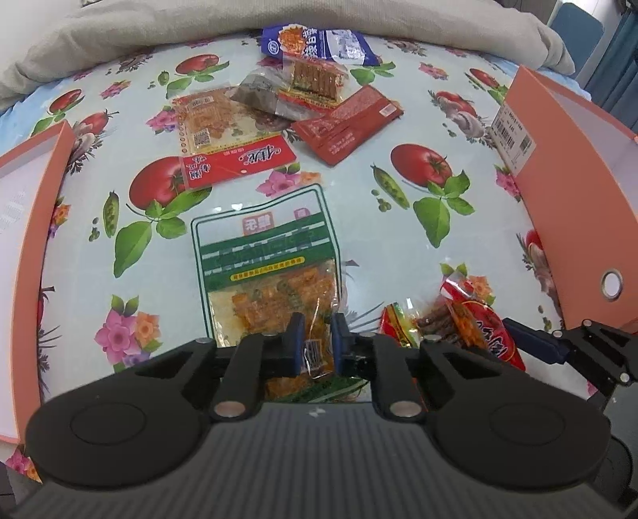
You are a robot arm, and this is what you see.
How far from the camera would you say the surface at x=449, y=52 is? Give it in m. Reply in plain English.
The surface at x=449, y=52 sits 0.474 m from the camera.

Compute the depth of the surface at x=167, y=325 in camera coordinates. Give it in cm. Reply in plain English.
The surface at x=167, y=325 is at a depth of 18.2 cm.

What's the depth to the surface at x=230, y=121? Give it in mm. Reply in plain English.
Relative to the camera, the surface at x=230, y=121 sits at a depth of 291 mm.

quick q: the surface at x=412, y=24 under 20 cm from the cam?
No

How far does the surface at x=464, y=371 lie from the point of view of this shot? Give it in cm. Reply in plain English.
The z-distance from the camera to the surface at x=464, y=371 is 8.1 cm.

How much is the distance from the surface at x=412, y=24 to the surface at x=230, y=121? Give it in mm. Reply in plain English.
Measured point to point, the surface at x=412, y=24 and the surface at x=230, y=121 are 441 mm apart.

